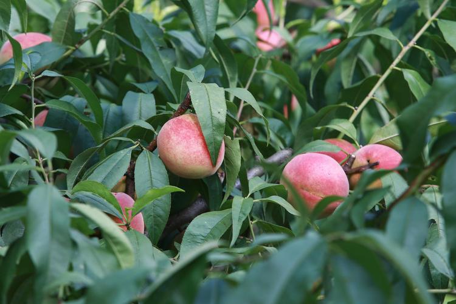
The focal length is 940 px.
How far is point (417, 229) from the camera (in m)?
0.75
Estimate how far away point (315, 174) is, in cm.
104.8
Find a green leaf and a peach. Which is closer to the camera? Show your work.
Green leaf: at (48, 234), depth ≈ 74.5 cm
Peach: at (315, 179), depth ≈ 104.5 cm
Comparison: 74.5 < 104.5
Answer: green leaf
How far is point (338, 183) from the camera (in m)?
1.05
